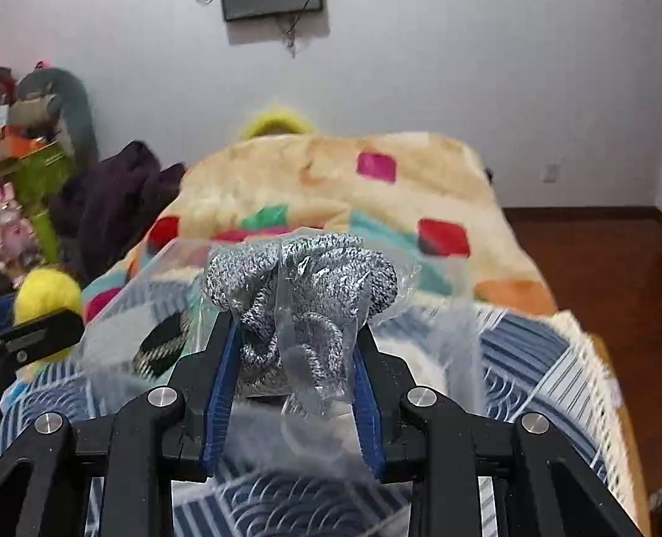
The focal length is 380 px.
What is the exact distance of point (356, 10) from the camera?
123.3cm

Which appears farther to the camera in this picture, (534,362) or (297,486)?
(534,362)

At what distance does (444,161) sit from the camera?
2.616 ft

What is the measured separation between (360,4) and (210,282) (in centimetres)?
150.5

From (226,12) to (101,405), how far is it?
1439 millimetres

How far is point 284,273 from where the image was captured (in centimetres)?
11.8

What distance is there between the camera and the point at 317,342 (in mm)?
115

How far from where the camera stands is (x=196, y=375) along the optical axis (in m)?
0.087

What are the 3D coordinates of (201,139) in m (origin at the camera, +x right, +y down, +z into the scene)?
(-0.566, -0.568, 1.550)

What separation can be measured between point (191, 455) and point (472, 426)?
0.201 ft

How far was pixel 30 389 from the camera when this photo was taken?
25.5 cm

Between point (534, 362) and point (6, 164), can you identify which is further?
point (6, 164)

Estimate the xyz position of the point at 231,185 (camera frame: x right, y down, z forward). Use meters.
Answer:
(-0.206, -0.173, 0.767)

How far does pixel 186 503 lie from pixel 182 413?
178mm

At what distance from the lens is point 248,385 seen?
0.124 m

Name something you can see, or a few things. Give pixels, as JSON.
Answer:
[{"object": "clear plastic bag", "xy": [304, 293]}]

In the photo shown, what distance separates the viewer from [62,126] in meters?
1.314

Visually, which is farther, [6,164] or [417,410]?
[6,164]
